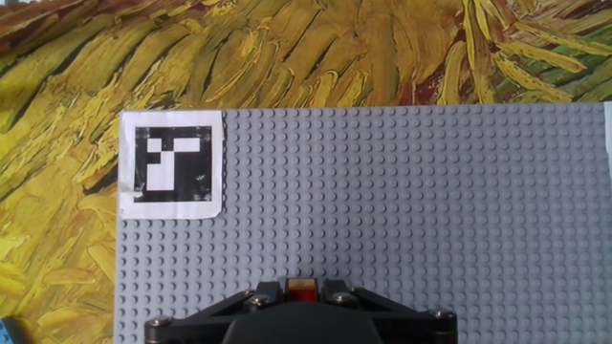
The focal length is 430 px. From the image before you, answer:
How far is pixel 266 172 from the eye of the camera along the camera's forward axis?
9.95 inches

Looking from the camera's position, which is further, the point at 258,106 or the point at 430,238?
the point at 258,106

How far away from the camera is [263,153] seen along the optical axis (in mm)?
261

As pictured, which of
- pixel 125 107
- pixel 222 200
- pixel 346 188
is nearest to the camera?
pixel 222 200

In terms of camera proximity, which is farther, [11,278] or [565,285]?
[11,278]

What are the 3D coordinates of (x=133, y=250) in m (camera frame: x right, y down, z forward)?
(-0.100, 0.047, 0.247)

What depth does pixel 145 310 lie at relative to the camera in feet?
0.732

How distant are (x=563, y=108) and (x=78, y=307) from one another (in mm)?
332

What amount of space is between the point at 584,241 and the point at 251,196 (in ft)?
0.622

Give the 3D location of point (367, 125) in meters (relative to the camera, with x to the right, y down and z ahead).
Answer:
(0.037, -0.027, 0.269)

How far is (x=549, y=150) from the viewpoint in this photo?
26.8cm

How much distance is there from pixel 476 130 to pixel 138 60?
0.223m

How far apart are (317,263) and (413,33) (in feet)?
0.546

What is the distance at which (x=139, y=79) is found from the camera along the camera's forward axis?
28.5cm

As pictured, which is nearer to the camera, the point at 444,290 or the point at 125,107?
the point at 444,290

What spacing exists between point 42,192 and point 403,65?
0.248m

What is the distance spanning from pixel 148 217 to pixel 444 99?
20.0 centimetres

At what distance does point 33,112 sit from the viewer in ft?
0.926

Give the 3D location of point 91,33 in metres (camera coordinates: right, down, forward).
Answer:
(-0.142, -0.088, 0.283)

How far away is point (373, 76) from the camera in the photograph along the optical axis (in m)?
0.287

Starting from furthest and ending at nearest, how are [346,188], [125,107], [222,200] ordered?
[125,107], [346,188], [222,200]

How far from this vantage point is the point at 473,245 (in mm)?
258

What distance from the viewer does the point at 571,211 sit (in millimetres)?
249
